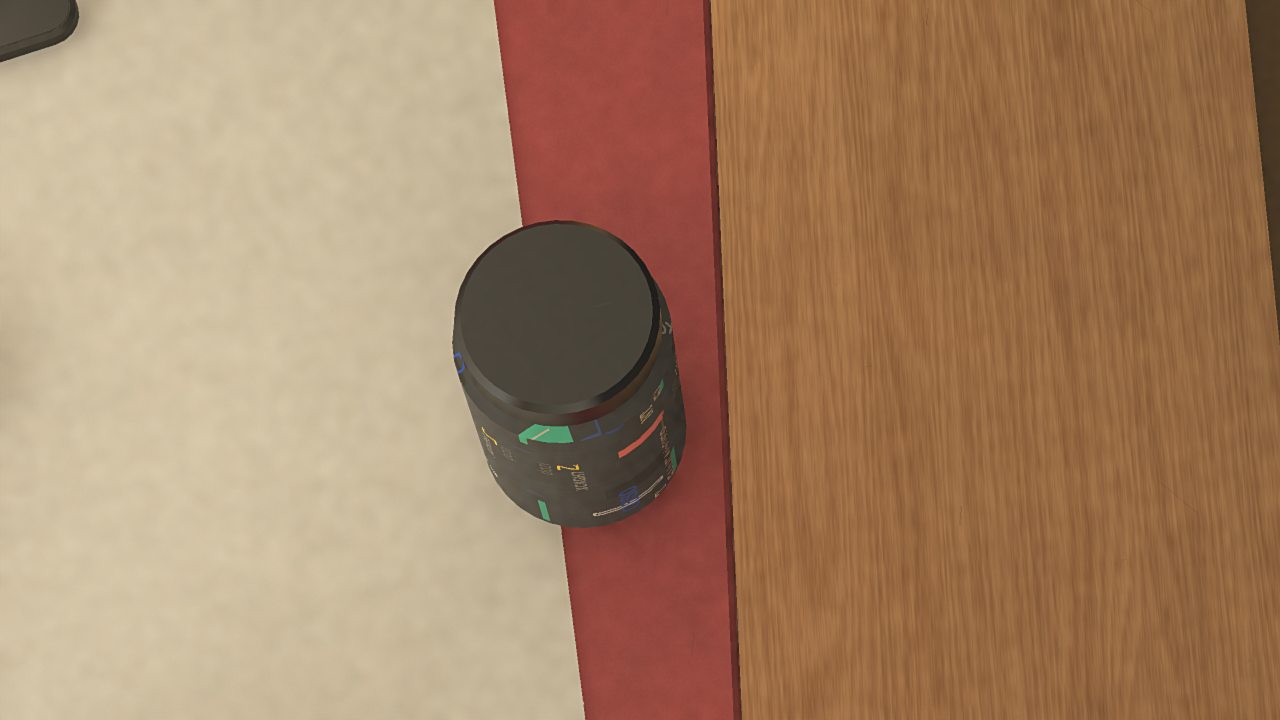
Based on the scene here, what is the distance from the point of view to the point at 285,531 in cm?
106.3

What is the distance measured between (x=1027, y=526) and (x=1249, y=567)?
11.4cm

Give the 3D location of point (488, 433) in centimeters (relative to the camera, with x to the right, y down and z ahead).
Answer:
(-4.4, 2.1, 99.6)

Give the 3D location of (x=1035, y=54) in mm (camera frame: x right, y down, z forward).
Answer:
(213, -165, 1850)

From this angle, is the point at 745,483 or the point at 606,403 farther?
the point at 745,483

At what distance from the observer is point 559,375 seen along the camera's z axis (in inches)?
37.71

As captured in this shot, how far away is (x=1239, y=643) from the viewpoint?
1736mm

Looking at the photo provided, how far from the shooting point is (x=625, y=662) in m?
1.044

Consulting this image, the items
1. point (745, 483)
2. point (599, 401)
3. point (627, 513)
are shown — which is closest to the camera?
point (599, 401)

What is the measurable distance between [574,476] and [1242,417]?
0.841 metres

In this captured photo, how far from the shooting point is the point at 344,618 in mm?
1053

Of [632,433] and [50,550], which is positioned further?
[50,550]

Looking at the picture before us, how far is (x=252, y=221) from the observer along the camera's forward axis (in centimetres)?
109.8

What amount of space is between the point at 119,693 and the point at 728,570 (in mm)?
190

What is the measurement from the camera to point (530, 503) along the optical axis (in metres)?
1.040

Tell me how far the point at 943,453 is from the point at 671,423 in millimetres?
776

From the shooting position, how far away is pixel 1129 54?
1847 millimetres
